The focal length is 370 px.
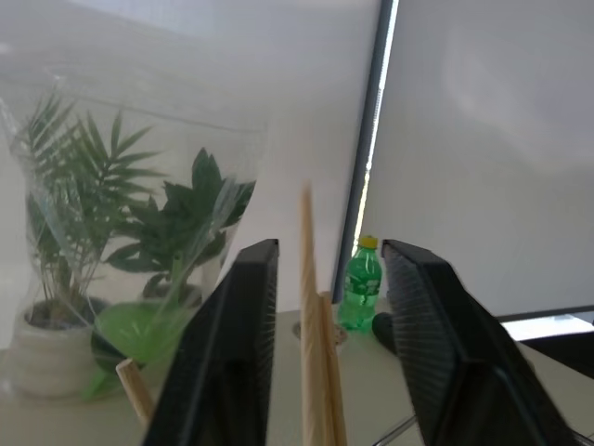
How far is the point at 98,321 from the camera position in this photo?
0.373m

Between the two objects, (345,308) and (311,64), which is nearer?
(345,308)

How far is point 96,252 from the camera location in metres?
0.379

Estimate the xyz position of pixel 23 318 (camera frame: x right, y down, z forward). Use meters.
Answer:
(-0.289, 0.098, 0.388)

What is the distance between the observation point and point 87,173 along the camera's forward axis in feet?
1.199

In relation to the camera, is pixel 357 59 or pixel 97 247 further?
pixel 357 59

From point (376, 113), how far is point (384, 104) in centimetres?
2.9

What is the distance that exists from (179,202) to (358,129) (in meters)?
0.650

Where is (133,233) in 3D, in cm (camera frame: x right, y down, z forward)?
(-17.1, 0.8, 38.6)

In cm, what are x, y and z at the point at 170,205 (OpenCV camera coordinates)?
(-13.0, -2.1, 38.0)

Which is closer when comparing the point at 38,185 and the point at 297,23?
the point at 38,185

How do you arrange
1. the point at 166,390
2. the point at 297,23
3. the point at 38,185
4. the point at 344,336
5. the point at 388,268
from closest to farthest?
1. the point at 166,390
2. the point at 388,268
3. the point at 38,185
4. the point at 344,336
5. the point at 297,23

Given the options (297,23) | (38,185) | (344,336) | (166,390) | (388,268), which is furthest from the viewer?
(297,23)

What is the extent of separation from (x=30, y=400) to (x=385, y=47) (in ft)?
3.032

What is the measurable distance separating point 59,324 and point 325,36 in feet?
2.517

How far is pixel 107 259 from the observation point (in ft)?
1.264

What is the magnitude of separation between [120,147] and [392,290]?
1.302 feet

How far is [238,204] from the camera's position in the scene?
40.1cm

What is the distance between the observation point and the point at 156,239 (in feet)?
1.277

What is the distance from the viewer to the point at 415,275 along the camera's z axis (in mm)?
78

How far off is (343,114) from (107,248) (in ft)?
2.202

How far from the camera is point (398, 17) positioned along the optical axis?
33.42 inches

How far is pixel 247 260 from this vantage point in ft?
0.265
